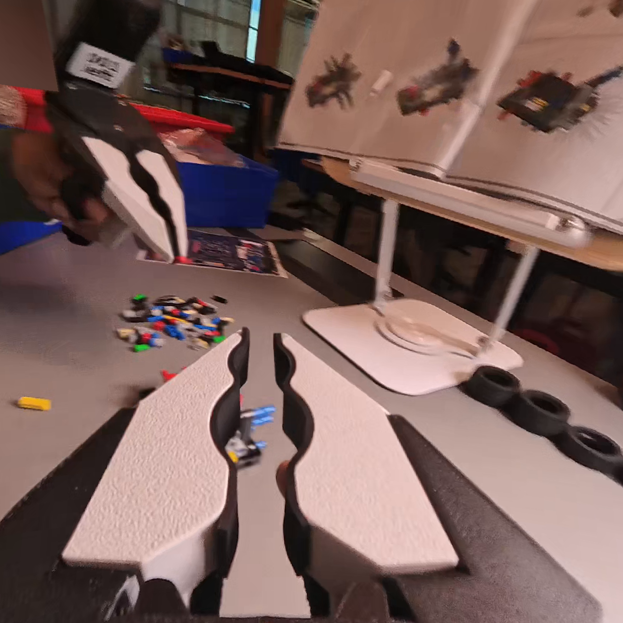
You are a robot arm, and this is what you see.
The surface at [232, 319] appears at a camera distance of forty-two centimetres.
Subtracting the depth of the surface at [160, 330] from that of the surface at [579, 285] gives two hundred three centimetres.
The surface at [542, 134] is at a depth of thirty-four centimetres.
